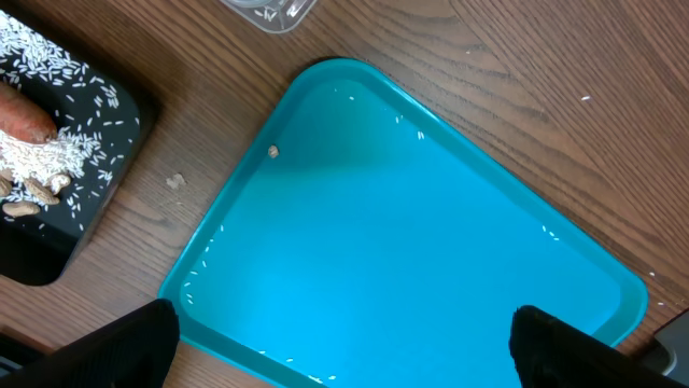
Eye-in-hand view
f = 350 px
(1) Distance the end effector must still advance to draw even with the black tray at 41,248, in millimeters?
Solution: 178
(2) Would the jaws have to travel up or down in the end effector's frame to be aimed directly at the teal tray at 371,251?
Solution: down
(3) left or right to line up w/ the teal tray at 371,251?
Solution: right
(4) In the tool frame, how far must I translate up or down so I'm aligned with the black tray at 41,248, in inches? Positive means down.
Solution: 4.0
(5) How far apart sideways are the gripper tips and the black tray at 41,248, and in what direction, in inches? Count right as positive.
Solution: -10.4
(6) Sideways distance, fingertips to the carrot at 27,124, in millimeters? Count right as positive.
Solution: -232
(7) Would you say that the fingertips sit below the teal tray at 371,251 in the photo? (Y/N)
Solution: Y
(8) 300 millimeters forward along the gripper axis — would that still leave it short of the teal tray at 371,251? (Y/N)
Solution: N
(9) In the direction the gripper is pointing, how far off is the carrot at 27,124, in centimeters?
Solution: 17.8
